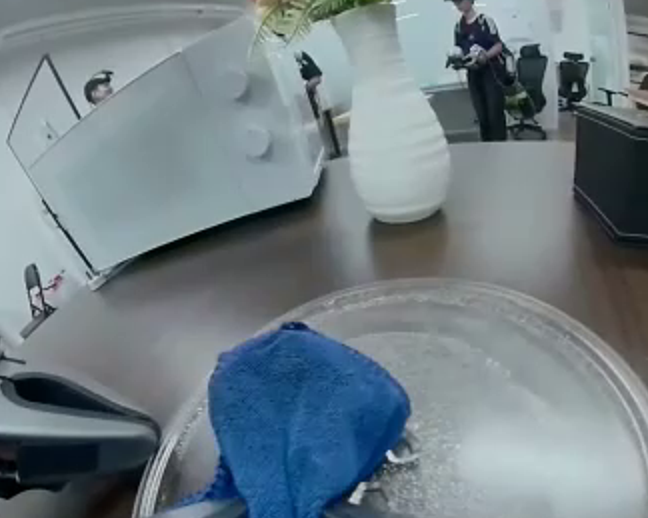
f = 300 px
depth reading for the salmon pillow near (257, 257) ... salmon pillow not found
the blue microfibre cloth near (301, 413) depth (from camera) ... 10 cm
